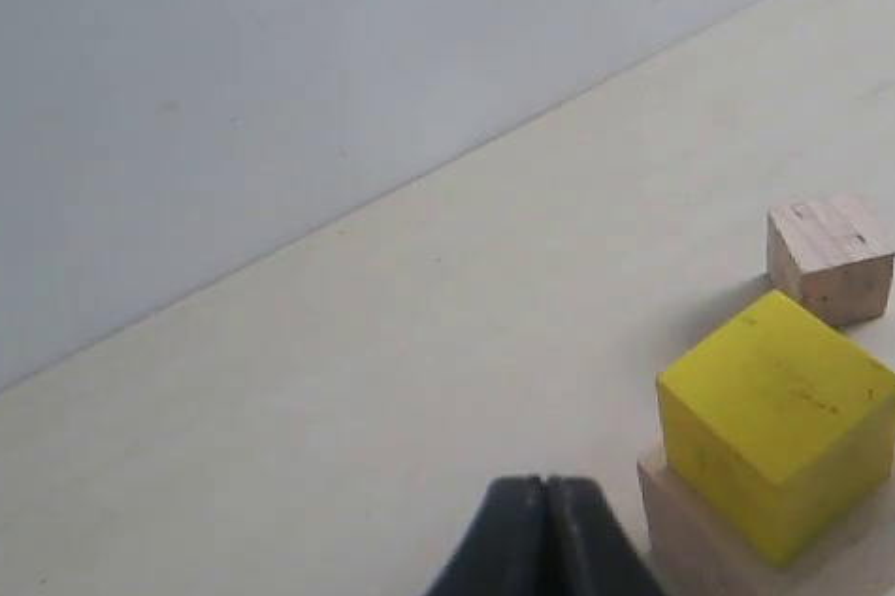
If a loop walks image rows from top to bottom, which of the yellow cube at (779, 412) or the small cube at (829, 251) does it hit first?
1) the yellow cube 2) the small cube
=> 2) the small cube
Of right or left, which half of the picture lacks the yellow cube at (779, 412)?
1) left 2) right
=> 1) left
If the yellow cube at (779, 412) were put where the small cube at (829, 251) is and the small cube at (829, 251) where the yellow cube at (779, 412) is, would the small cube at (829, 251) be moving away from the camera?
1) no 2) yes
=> 1) no
